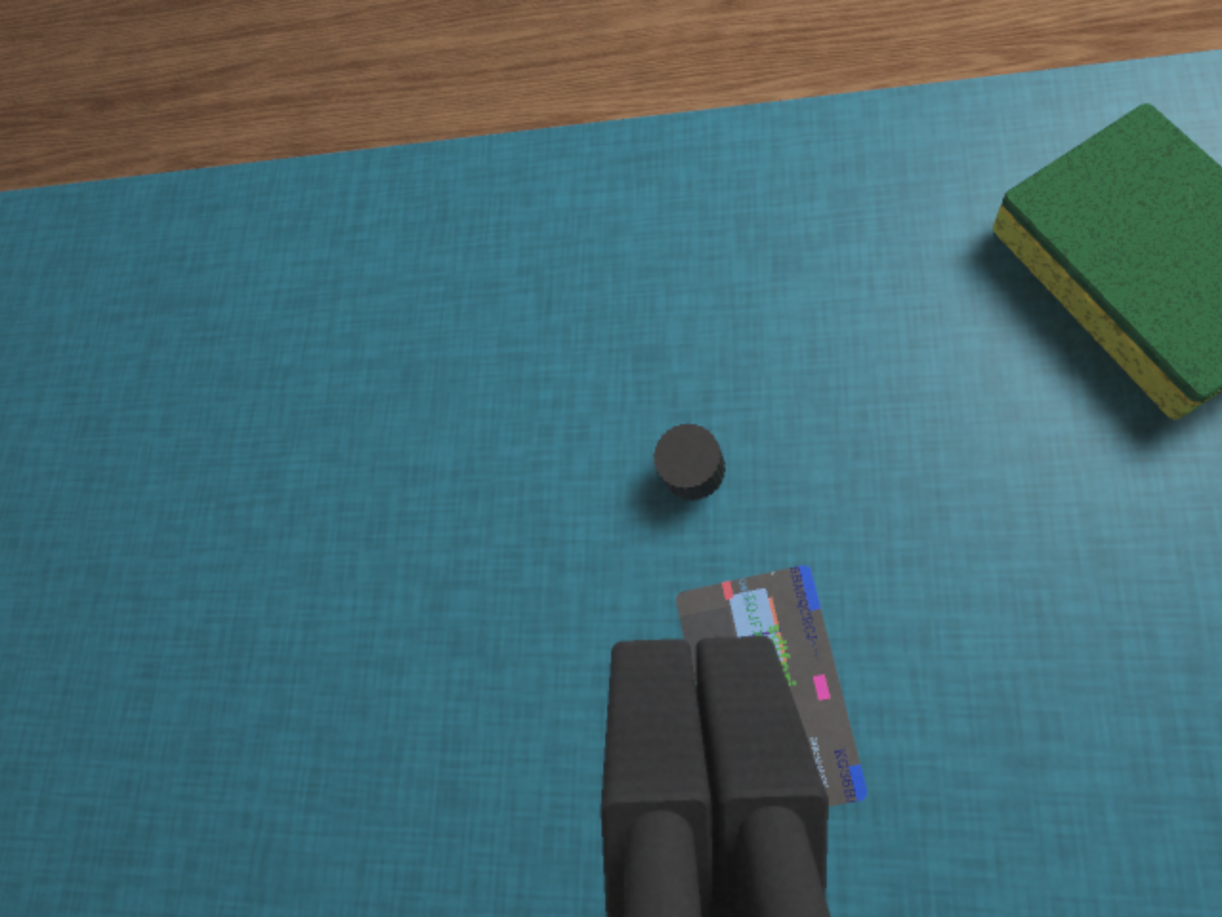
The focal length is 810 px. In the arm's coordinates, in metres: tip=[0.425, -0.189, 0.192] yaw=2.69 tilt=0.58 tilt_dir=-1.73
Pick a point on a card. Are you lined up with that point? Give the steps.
Card: at (802, 656)
Spot straight below the gripper: (769, 708)
Error right in the picture ~ 0.013 m
Error up in the picture ~ 0.019 m
Picture right, in the arm's axes = (cos(yaw), sin(yaw)) = (cos(2.69), sin(2.69)) = (-0.900, 0.436)
Picture up, in the arm's axes = (-sin(yaw), cos(yaw)) = (-0.436, -0.900)
Move = error right * picture right + error up * picture up = 0.013 * (-0.900, 0.436) + 0.019 * (-0.436, -0.900) = (-0.020, -0.011) m
Target = tip + move = (0.425, -0.189) + (-0.020, -0.011) = (0.405, -0.200) m
Distance to move = sqrt((-0.020)**2 + (-0.011)**2) = 0.023 m
Lined up (within 0.02 m)? 0.023 >= 0.02, so no
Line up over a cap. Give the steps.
Cap: at (690, 461)
Spot straight below the gripper: (769, 708)
Error right in the picture ~ -0.023 m
Error up in the picture ~ 0.092 m
Picture right, in the arm's axes = (cos(yaw), sin(yaw)) = (cos(2.69), sin(2.69)) = (-0.900, 0.436)
Picture up, in the arm's axes = (-sin(yaw), cos(yaw)) = (-0.436, -0.900)
Move = error right * picture right + error up * picture up = -0.023 * (-0.900, 0.436) + 0.092 * (-0.436, -0.900) = (-0.019, -0.093) m
Target = tip + move = (0.425, -0.189) + (-0.019, -0.093) = (0.406, -0.282) m
Distance to move = sqrt((-0.019)**2 + (-0.093)**2) = 0.095 m
Lined up already (within 0.02 m)? 0.095 >= 0.02, so no
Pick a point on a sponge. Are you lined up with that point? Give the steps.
Sponge: at (1169, 260)
Spot straight below the gripper: (769, 708)
Error right in the picture ~ 0.160 m
Error up in the picture ~ 0.151 m
Picture right, in the arm's axes = (cos(yaw), sin(yaw)) = (cos(2.69), sin(2.69)) = (-0.900, 0.436)
Picture up, in the arm's axes = (-sin(yaw), cos(yaw)) = (-0.436, -0.900)
Move = error right * picture right + error up * picture up = 0.160 * (-0.900, 0.436) + 0.151 * (-0.436, -0.900) = (-0.210, -0.066) m
Target = tip + move = (0.425, -0.189) + (-0.210, -0.066) = (0.215, -0.255) m
Distance to move = sqrt((-0.210)**2 + (-0.066)**2) = 0.220 m
Lined up (within 0.02 m)? 0.220 >= 0.02, so no
